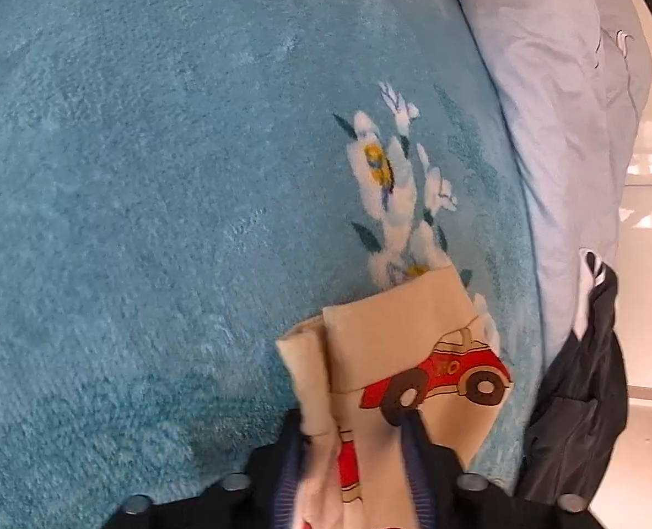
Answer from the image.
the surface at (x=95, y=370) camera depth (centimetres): 7.3
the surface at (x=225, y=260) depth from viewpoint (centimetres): 10.3
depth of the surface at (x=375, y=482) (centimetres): 10.7
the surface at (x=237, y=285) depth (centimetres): 10.5
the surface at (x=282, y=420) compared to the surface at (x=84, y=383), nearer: surface at (x=84, y=383)
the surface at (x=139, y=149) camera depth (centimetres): 8.6
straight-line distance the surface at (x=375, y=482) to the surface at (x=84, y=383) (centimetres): 10.5
